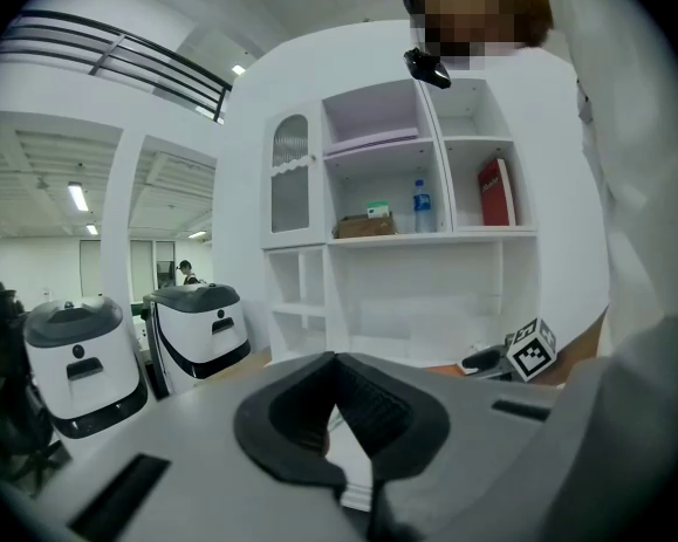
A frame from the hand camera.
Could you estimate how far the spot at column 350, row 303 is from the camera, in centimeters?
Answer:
83.8 centimeters.
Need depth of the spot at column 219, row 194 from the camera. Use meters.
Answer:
1.420 meters.
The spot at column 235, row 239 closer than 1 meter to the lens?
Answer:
No.
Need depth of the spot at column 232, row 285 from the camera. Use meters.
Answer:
1.348 meters.
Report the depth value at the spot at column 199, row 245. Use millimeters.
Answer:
3893 millimeters.
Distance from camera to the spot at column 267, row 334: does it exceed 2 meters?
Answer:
No.
